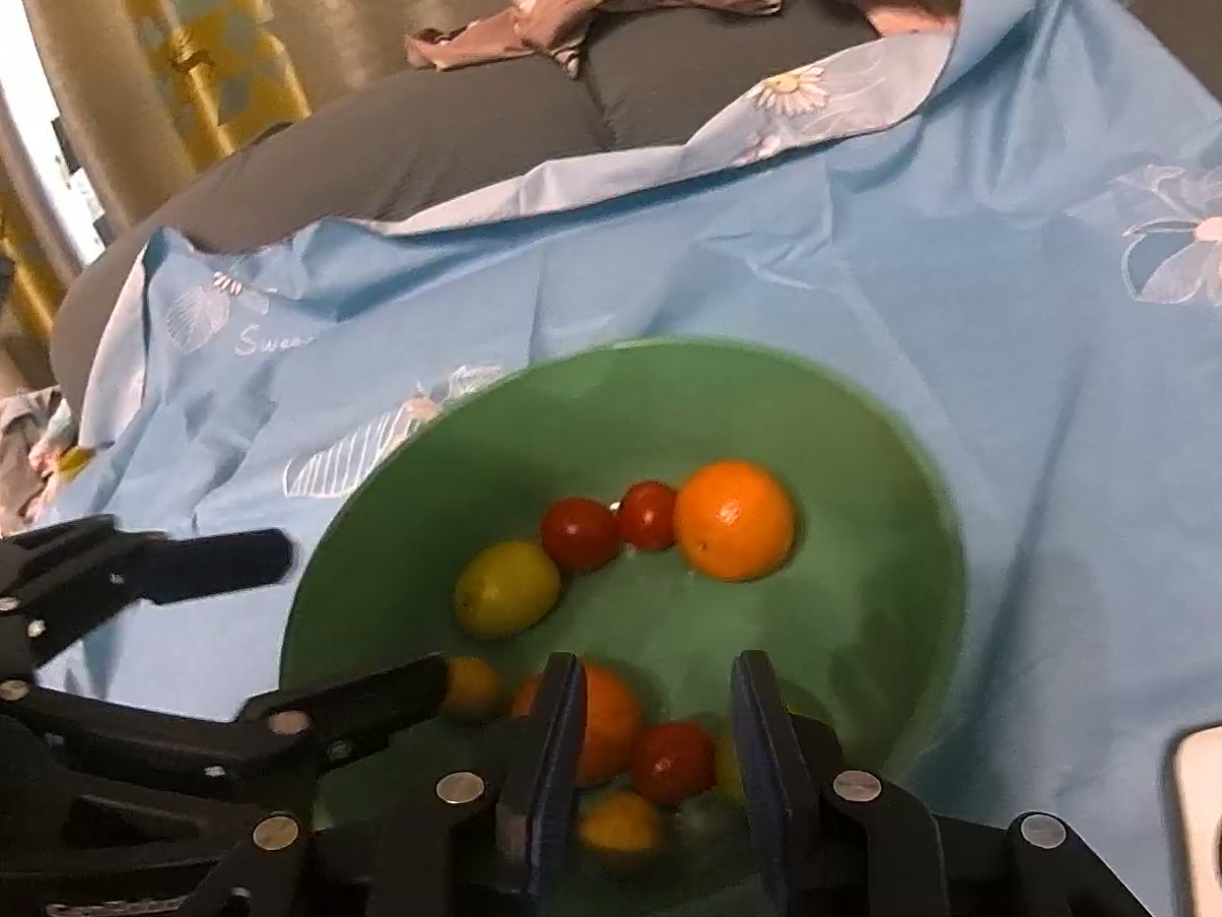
> What's the z-distance of the blue cloth from the camera? Round it.
24 centimeters
> Tell me the distance between the blue cloth located at (1125, 443) and the tomato located at (675, 760). Round it.
25 centimeters
> narrower than 4 centimeters, the tomato?
yes
